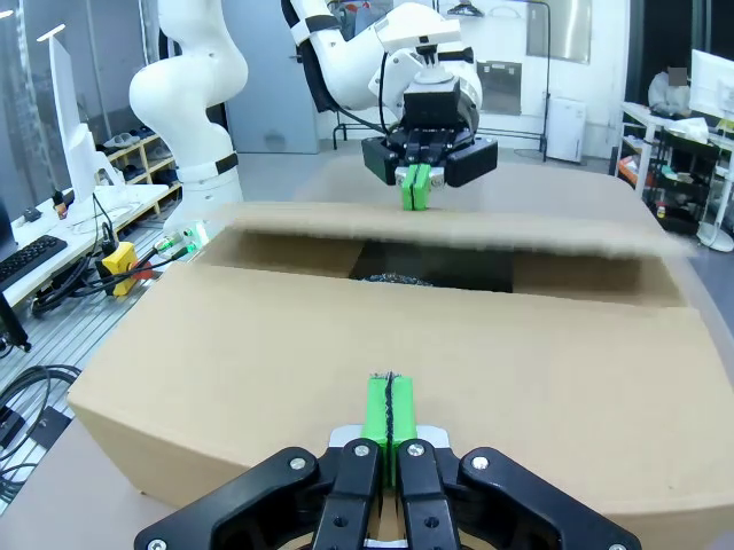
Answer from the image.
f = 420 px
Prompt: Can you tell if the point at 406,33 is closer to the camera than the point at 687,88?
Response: Yes

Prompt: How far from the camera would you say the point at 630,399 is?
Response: Approximately 0.154 m

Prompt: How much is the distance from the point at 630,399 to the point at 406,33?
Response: Approximately 0.346 m

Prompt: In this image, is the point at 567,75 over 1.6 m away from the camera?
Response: Yes

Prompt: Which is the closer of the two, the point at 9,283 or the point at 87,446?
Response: The point at 87,446

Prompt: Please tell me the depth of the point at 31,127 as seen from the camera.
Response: Approximately 1.918 m

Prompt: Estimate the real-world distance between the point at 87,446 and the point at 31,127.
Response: Approximately 2.813 m

